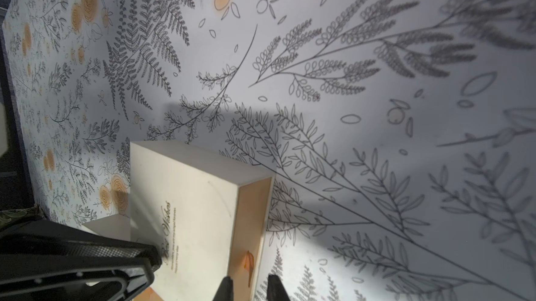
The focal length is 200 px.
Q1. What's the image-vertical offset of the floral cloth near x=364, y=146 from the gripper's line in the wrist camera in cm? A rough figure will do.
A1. 6 cm up

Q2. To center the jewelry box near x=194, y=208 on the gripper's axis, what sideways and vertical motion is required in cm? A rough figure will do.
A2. 3 cm left, 2 cm up

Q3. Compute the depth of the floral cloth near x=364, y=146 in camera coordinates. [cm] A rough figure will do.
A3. 9 cm

